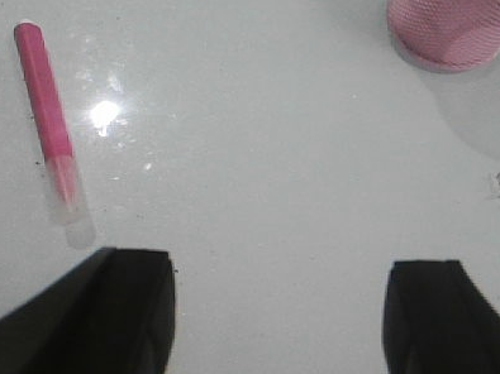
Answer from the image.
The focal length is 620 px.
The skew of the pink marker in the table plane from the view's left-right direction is 71 degrees.
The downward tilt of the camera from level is 67 degrees.
